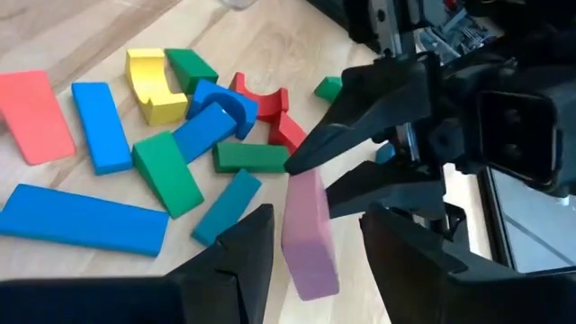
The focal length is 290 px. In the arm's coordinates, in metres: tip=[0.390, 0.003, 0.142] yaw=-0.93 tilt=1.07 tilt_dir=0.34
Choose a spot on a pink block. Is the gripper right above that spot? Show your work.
Pink block: at (307, 235)
Spot straight below the gripper: (313, 216)
Offset right in the picture ≈ -0.004 m
Offset up in the picture ≈ -0.009 m
Picture right, in the arm's axes = (cos(yaw), sin(yaw)) = (cos(-0.93), sin(-0.93)) = (0.598, -0.802)
Picture up, in the arm's axes = (-sin(yaw), cos(yaw)) = (0.802, 0.598)
Move = offset right × picture right + offset up × picture up = -0.004 × (0.598, -0.802) + (-0.009) × (0.802, 0.598) = (-0.010, -0.002) m
New position = tip + move = (0.390, 0.003) + (-0.010, -0.002) = (0.380, 0.001) m
Distance to move = √((-0.010)² + (-0.002)²) = 0.010 m
Lined up (within 0.02 m)? 0.010 < 0.02, so yes
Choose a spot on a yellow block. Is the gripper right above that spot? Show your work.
Yellow block: at (163, 103)
Spot straight below the gripper: (313, 216)
Offset right in the picture ≈ -0.069 m
Offset up in the picture ≈ 0.128 m
Picture right, in the arm's axes = (cos(yaw), sin(yaw)) = (cos(-0.93), sin(-0.93)) = (0.598, -0.802)
Picture up, in the arm's axes = (-sin(yaw), cos(yaw)) = (0.802, 0.598)
Move = offset right × picture right + offset up × picture up = -0.069 × (0.598, -0.802) + 0.128 × (0.802, 0.598) = (0.061, 0.132) m
New position = tip + move = (0.390, 0.003) + (0.061, 0.132) = (0.451, 0.135) m
Distance to move = √(0.061² + 0.132²) = 0.145 m
Lined up (within 0.02 m)? 0.145 ≥ 0.02, so no
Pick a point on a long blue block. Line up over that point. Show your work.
Long blue block: at (52, 215)
Spot straight below the gripper: (313, 216)
Offset right in the picture ≈ -0.107 m
Offset up in the picture ≈ 0.029 m
Picture right, in the arm's axes = (cos(yaw), sin(yaw)) = (cos(-0.93), sin(-0.93)) = (0.598, -0.802)
Picture up, in the arm's axes = (-sin(yaw), cos(yaw)) = (0.802, 0.598)
Move = offset right × picture right + offset up × picture up = -0.107 × (0.598, -0.802) + 0.029 × (0.802, 0.598) = (-0.041, 0.103) m
New position = tip + move = (0.390, 0.003) + (-0.041, 0.103) = (0.349, 0.106) m
Distance to move = √((-0.041)² + 0.103²) = 0.111 m
Lined up to begin with (within 0.02 m)? 0.111 ≥ 0.02, so no
